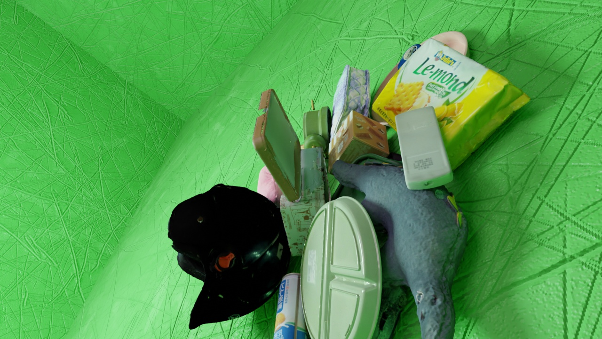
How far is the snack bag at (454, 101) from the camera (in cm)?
68.7
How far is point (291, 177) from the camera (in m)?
0.710
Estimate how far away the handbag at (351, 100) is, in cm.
93.6
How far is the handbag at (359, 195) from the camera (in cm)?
72.1
